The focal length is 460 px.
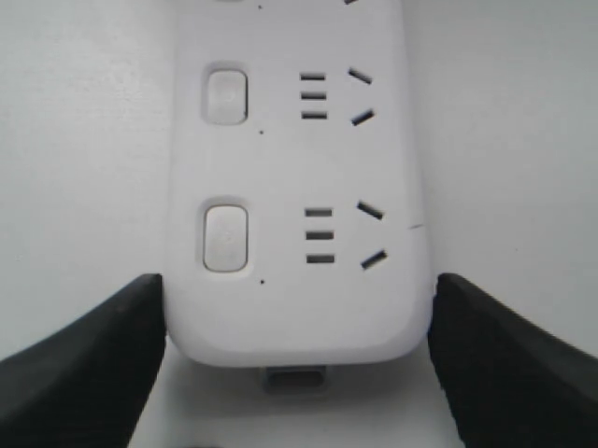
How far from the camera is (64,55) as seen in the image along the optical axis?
0.550 ft

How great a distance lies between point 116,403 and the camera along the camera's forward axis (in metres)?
0.093

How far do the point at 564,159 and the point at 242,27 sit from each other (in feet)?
0.414

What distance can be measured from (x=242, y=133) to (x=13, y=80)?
92 mm

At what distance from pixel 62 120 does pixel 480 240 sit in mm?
151

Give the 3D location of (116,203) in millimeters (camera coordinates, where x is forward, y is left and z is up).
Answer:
(153, 60, 0)

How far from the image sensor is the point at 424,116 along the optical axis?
0.173 meters

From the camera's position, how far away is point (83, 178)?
0.508 ft

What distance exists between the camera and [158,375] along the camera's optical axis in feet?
0.450

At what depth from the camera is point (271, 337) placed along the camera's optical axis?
115mm

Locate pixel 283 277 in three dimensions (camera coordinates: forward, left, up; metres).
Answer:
(0.120, 0.004, -0.019)

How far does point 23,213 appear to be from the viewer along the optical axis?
150 millimetres

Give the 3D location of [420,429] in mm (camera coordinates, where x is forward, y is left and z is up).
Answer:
(140, -37, -68)

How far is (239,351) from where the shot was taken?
114 mm

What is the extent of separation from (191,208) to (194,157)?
0.050 feet

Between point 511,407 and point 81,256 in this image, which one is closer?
point 511,407

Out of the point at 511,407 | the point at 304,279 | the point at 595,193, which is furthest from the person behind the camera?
the point at 595,193

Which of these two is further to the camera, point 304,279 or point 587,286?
point 587,286

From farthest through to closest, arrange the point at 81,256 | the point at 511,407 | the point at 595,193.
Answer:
the point at 595,193 → the point at 81,256 → the point at 511,407

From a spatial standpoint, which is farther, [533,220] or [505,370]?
[533,220]

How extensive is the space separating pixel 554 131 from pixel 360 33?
0.087m

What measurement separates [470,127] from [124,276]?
0.133 meters

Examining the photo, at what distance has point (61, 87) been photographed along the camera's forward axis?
0.164 m
